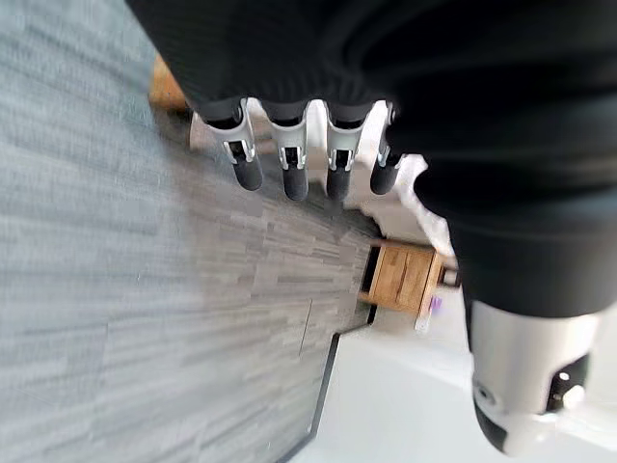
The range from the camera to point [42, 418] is 0.609 meters.
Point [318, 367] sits 1.616 meters from the camera.
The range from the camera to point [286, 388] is 1.391 meters.
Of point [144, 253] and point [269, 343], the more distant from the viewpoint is point [269, 343].
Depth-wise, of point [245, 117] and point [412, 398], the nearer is point [245, 117].
